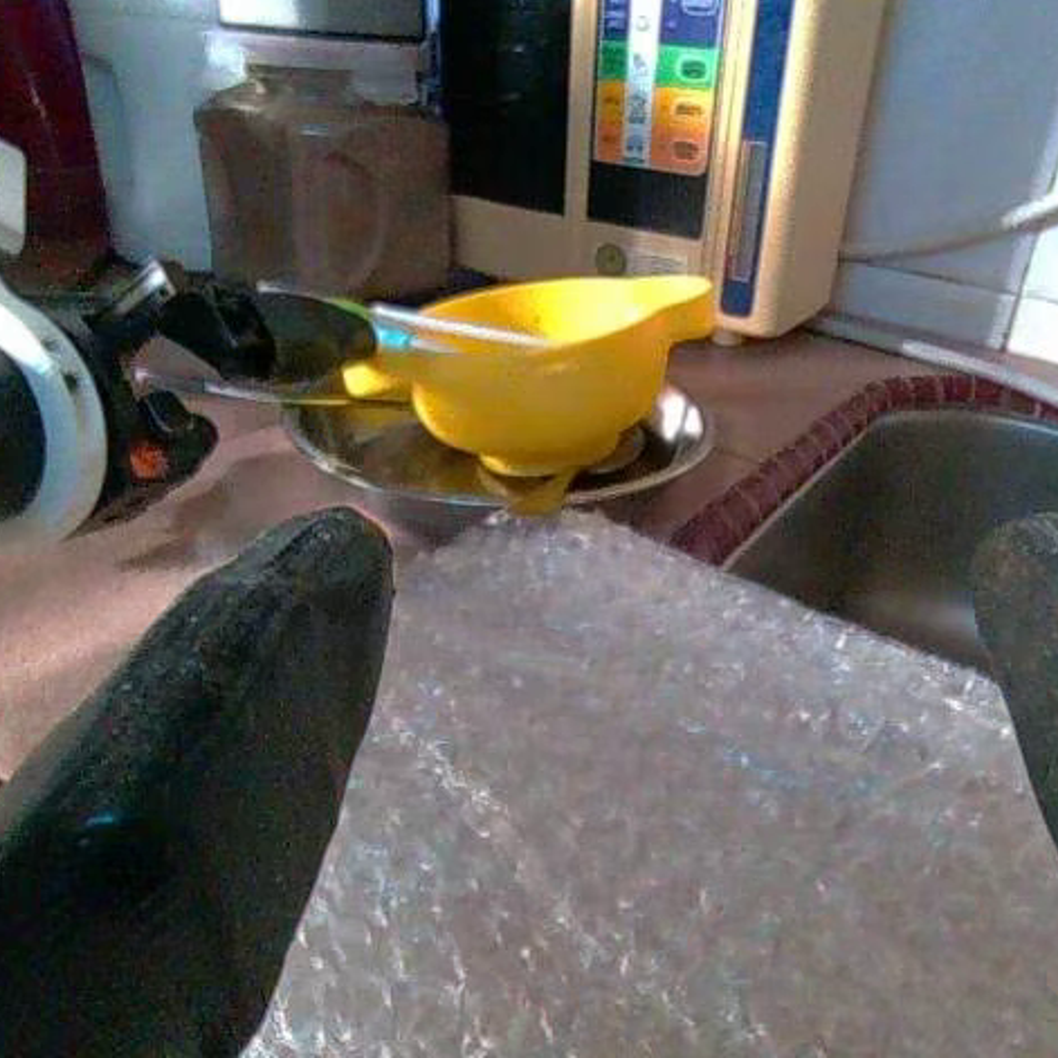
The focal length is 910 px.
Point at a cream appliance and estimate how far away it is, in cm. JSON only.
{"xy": [648, 124], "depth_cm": 46.2}
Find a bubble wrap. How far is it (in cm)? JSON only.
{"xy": [668, 812], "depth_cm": 17.8}
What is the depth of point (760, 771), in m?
0.185
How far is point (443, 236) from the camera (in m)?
0.537
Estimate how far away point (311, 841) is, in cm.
7.9
